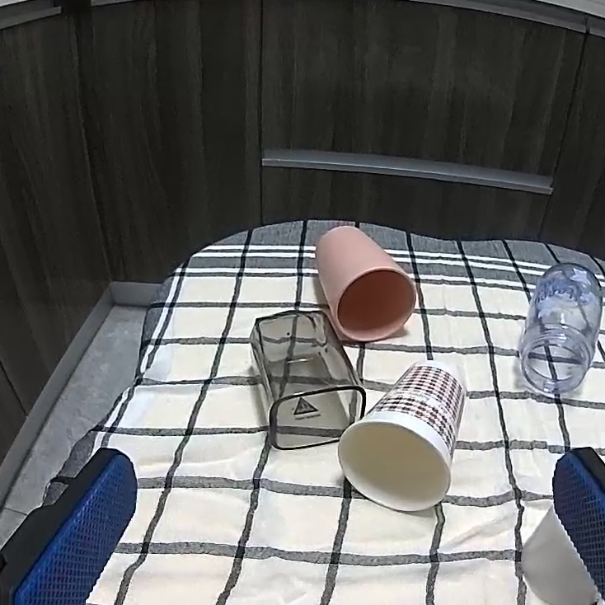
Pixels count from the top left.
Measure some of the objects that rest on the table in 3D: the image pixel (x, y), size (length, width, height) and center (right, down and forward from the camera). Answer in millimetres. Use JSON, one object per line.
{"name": "white paper cup", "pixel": [398, 456], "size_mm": [87, 70, 69], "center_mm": [67, 84, 325]}

